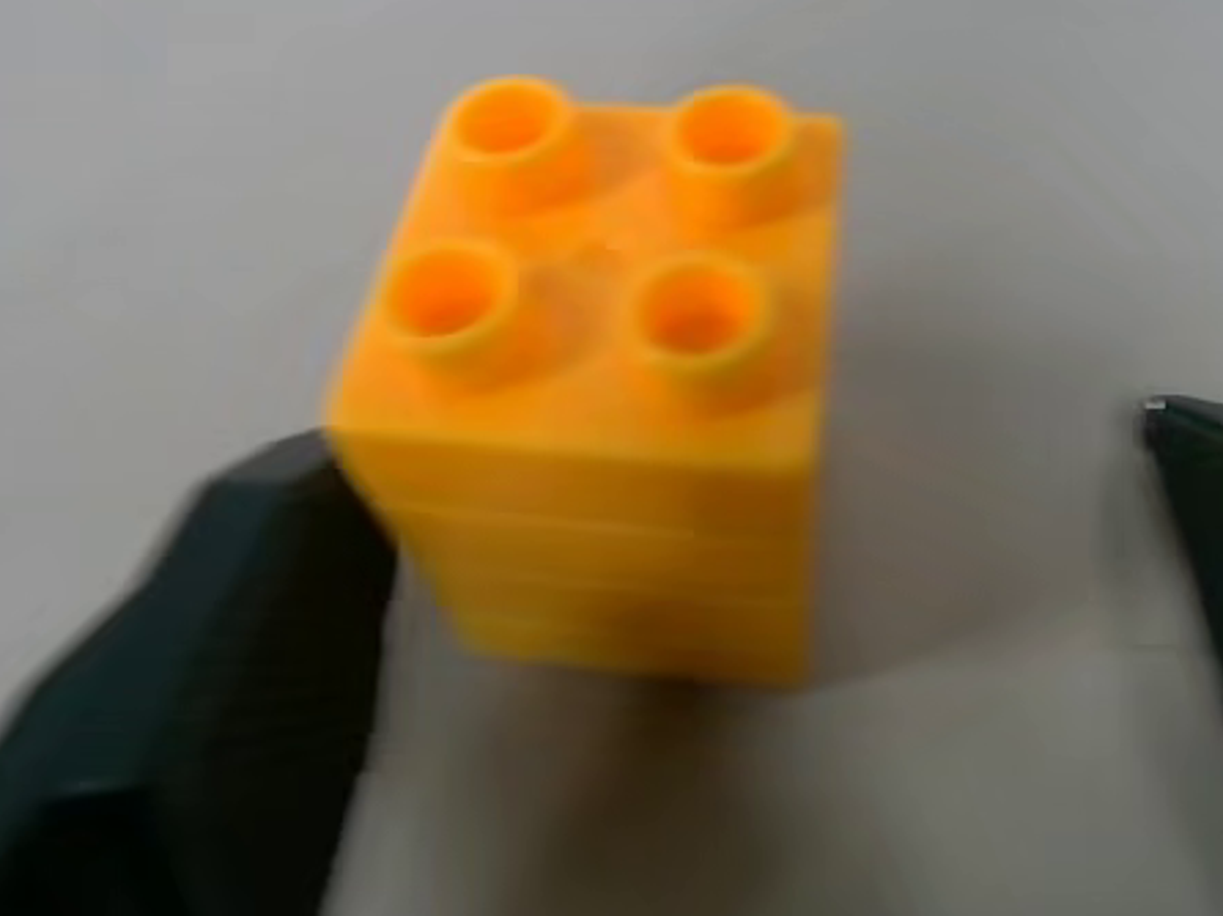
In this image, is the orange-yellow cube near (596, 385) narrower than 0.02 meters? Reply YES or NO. NO
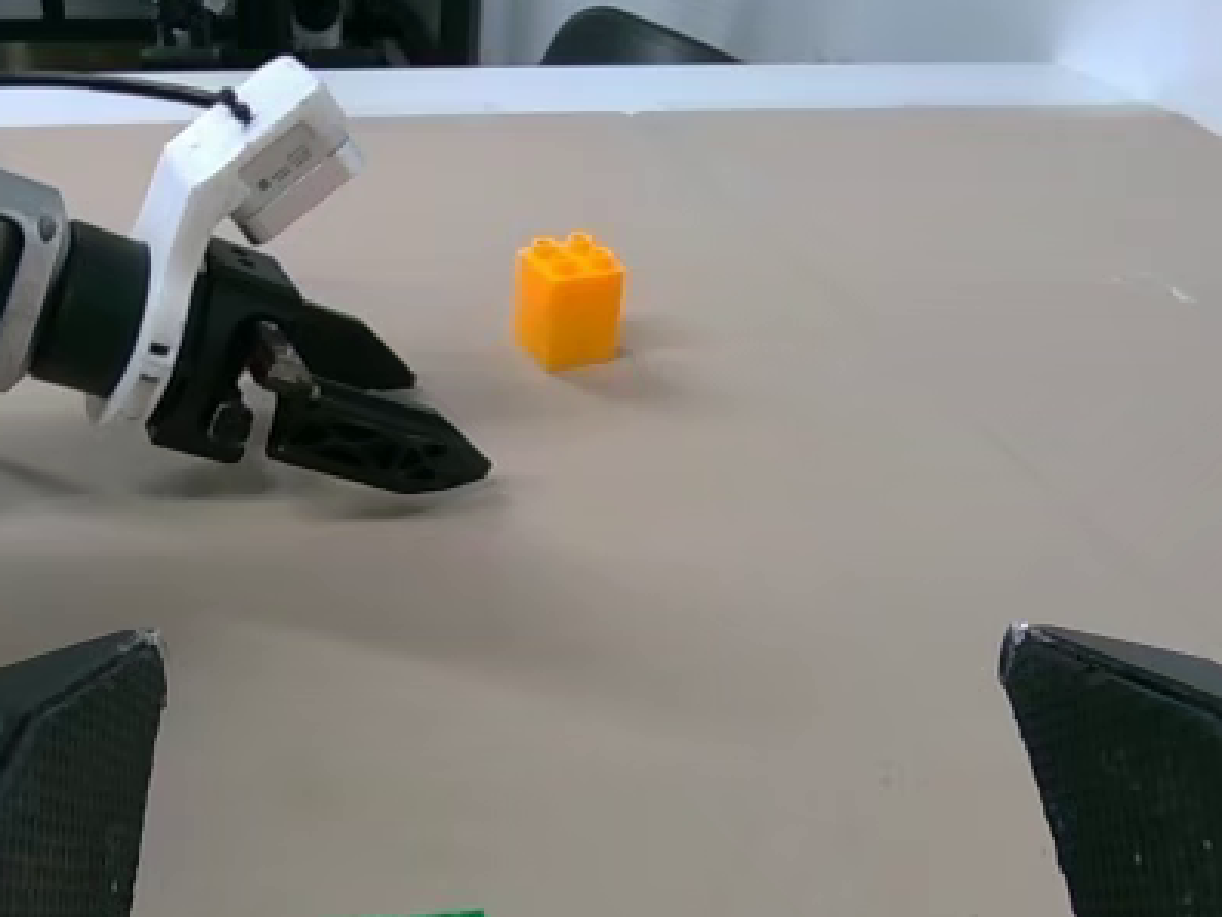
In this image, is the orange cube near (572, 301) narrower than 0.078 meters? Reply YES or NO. YES
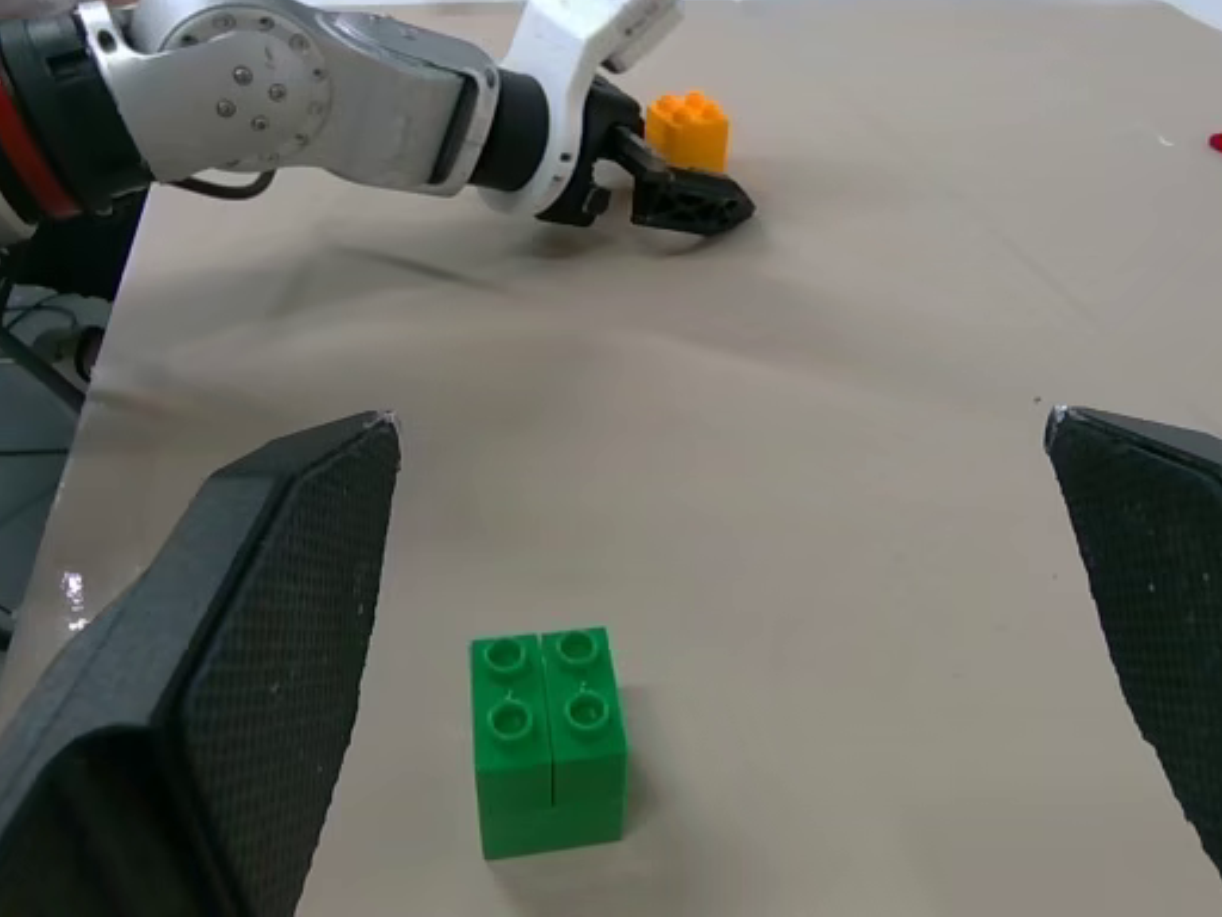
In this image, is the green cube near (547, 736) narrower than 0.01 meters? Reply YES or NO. NO
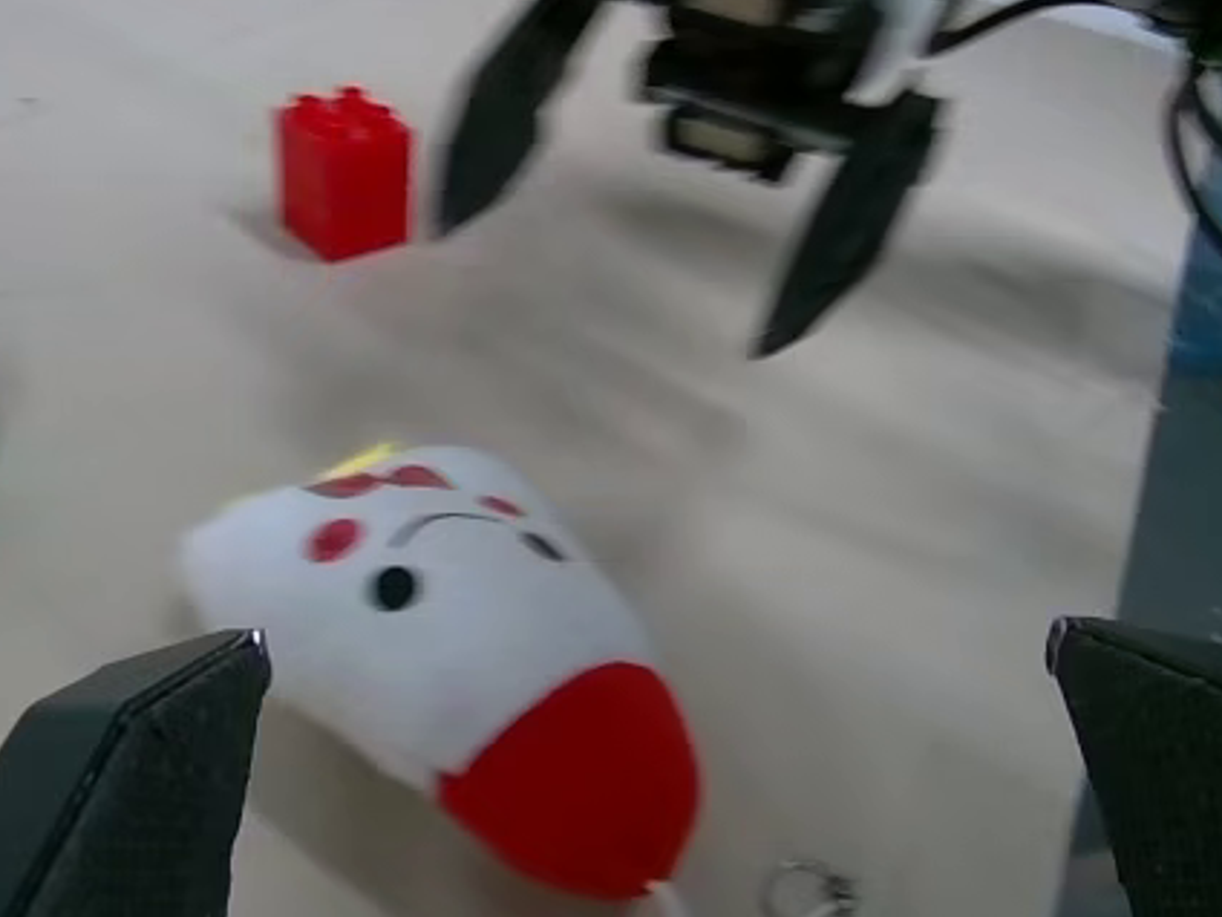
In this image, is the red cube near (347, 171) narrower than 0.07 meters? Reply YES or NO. YES
